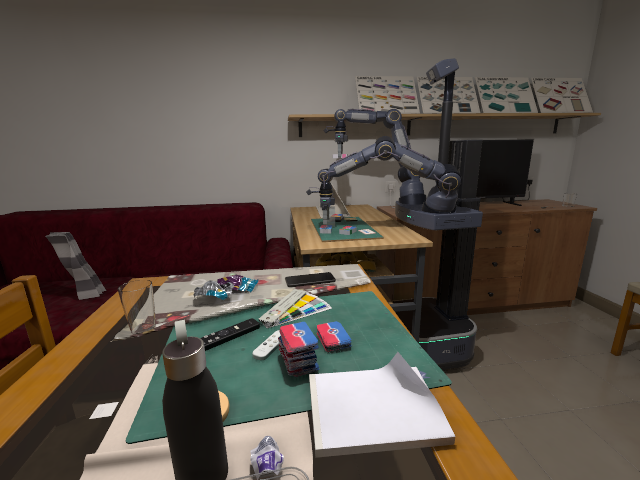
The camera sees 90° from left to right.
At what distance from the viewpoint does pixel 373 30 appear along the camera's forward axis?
7.228 feet

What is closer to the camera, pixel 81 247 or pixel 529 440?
pixel 529 440

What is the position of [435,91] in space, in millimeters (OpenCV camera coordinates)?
(812, -1044, 2244)

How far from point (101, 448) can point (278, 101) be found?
7.123 feet

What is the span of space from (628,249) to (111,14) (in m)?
3.798

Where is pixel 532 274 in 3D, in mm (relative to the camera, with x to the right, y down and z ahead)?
(1585, 257, 2381)

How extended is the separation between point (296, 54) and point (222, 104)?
0.611 meters

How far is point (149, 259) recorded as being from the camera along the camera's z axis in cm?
214.3

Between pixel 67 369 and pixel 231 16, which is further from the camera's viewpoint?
pixel 231 16

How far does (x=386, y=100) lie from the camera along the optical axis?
2182mm

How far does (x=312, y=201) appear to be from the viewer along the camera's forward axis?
2465 mm

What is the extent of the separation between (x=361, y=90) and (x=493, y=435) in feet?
6.880

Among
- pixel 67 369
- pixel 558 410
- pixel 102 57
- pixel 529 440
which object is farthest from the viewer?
pixel 102 57

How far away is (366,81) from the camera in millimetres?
2204

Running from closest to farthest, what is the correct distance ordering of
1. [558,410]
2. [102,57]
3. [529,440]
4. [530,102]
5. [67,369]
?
[67,369] → [529,440] → [558,410] → [102,57] → [530,102]

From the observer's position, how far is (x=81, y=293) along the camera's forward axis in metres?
1.782

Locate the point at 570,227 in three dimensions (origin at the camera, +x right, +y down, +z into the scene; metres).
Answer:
(1.818, -0.091, 2.315)

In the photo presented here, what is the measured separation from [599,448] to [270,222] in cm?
217.5

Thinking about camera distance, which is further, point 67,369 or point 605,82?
point 605,82

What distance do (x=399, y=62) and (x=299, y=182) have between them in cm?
111.2

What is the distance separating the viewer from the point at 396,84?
222.4 centimetres

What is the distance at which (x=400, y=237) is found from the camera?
1554mm

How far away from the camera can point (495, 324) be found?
2.307 metres
